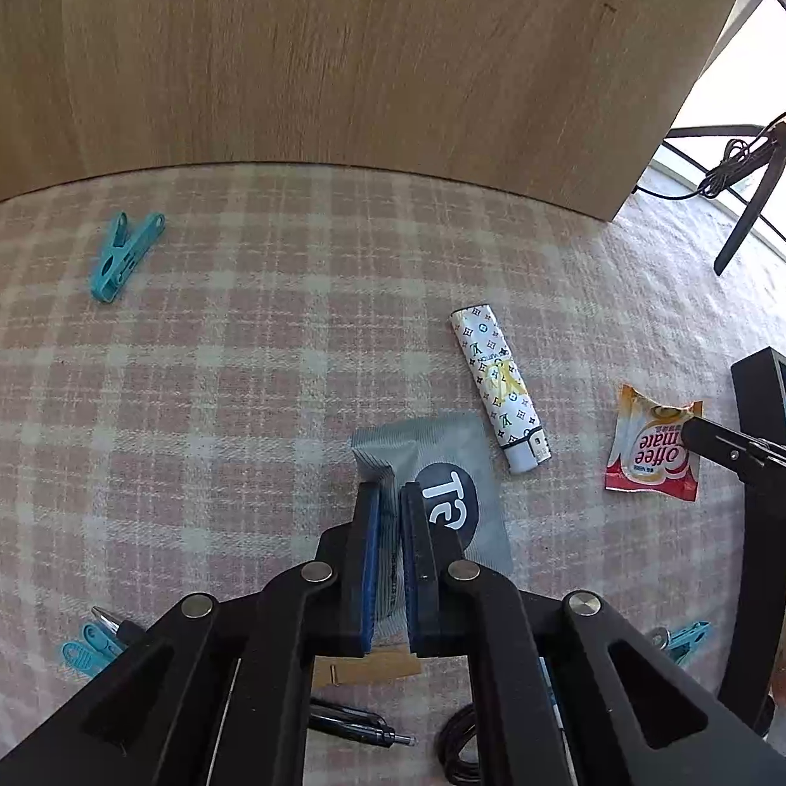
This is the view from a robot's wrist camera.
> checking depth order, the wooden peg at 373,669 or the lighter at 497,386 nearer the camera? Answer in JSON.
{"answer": "wooden peg"}
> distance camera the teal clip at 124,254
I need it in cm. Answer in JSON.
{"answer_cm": 15}
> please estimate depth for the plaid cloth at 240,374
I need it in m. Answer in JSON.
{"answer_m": 0.16}
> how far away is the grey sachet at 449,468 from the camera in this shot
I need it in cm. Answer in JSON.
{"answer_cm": 16}
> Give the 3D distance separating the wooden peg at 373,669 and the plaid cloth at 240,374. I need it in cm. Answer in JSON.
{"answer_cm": 13}
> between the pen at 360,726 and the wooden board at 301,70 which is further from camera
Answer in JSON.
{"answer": "wooden board"}
